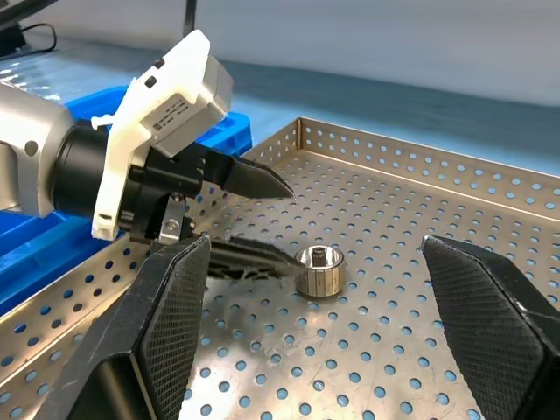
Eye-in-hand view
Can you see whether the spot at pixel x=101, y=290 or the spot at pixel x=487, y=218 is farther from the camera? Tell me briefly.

the spot at pixel x=487, y=218

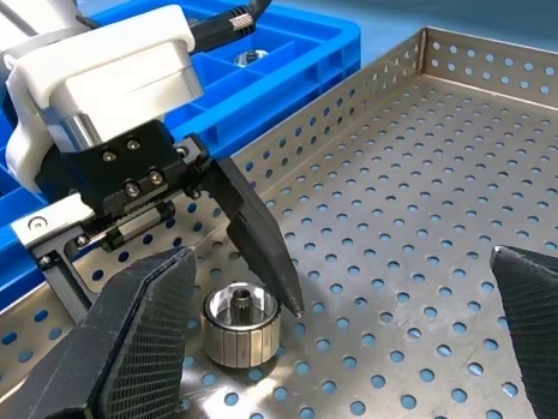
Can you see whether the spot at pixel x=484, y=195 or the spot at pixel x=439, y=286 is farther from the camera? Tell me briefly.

the spot at pixel x=484, y=195

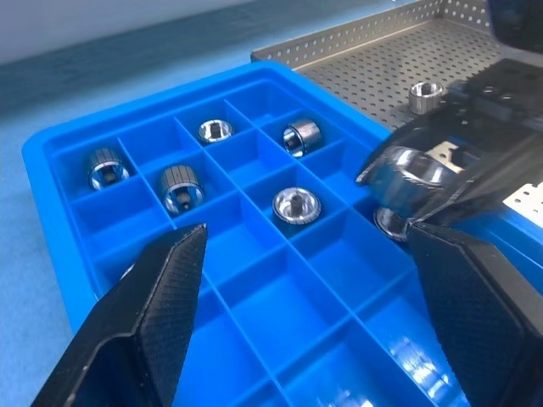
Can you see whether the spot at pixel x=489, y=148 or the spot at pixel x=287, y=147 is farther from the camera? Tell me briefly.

the spot at pixel x=287, y=147

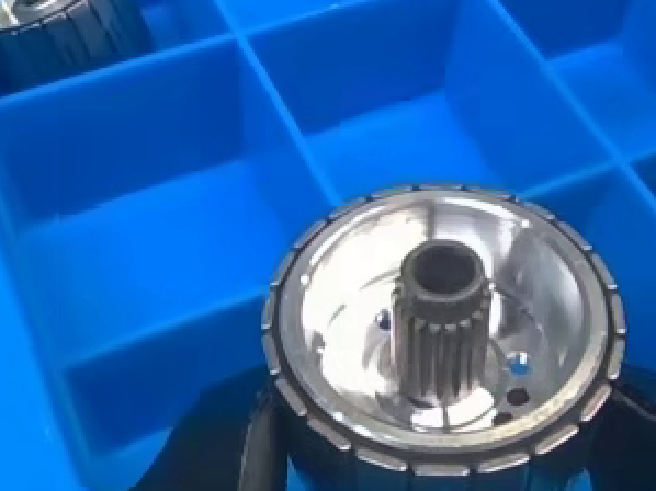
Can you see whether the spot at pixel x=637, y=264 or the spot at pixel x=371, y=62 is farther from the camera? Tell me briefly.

the spot at pixel x=371, y=62

